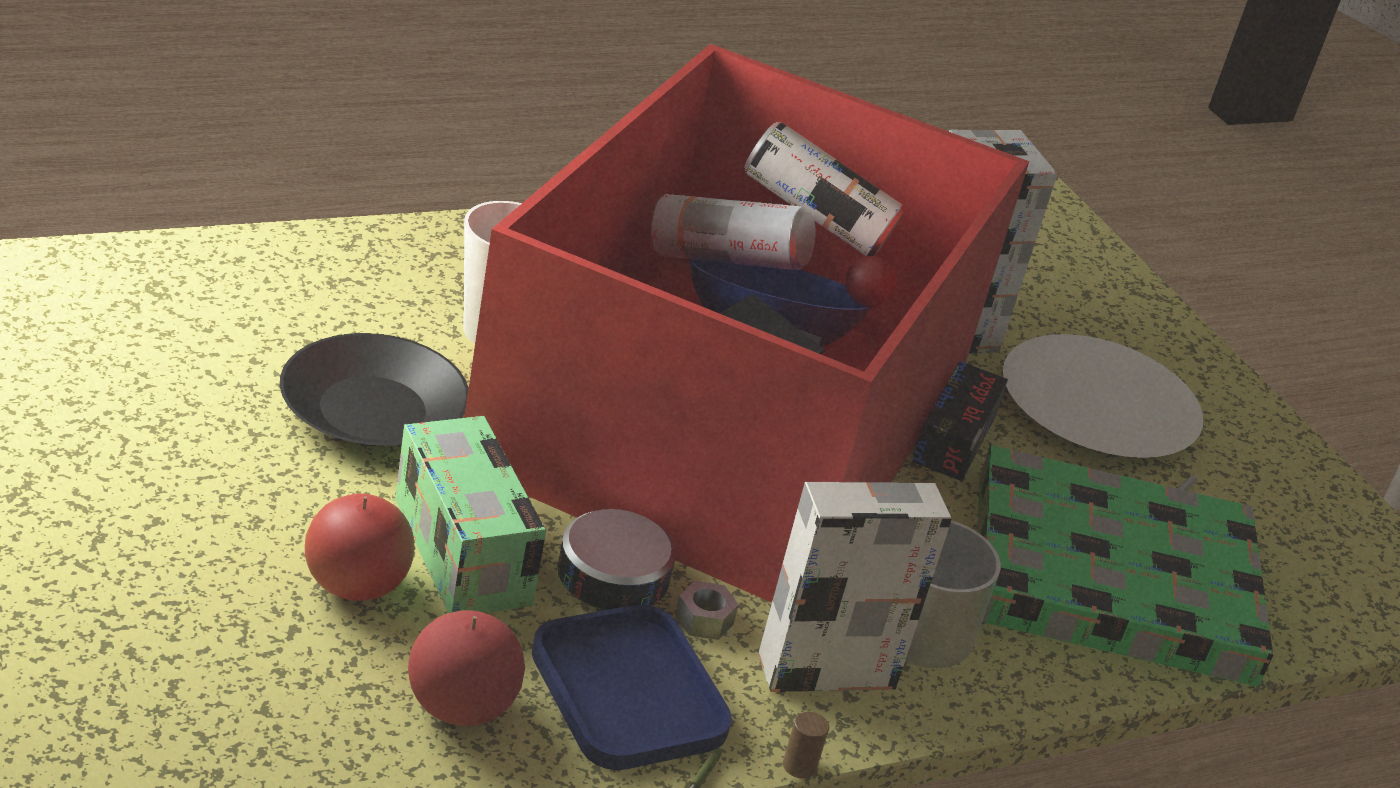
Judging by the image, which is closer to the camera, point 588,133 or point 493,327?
point 493,327

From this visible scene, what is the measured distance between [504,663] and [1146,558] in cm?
55.3

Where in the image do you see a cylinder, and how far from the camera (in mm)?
(805, 745), 1379 mm

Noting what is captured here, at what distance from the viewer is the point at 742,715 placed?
143.7 centimetres

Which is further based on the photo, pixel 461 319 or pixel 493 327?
pixel 461 319

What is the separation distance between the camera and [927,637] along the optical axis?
1497mm

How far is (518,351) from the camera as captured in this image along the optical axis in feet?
5.001

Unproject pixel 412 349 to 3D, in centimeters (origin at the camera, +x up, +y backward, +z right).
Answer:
(3.7, -168.4, -23.7)

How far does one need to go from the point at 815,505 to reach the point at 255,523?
427mm

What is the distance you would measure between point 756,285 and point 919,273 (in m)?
0.145

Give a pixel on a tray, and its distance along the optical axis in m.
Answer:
[630,687], 1.435 m

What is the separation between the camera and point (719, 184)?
1849mm

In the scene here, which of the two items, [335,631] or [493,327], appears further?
[493,327]

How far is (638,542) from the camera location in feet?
4.969

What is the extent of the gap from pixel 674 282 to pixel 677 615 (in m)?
0.456

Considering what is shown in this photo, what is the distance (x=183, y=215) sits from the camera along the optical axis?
3.071m

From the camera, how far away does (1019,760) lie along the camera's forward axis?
1.487 m

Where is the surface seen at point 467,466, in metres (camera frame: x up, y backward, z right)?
(-0.053, -1.488, -0.170)

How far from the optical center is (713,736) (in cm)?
139.5
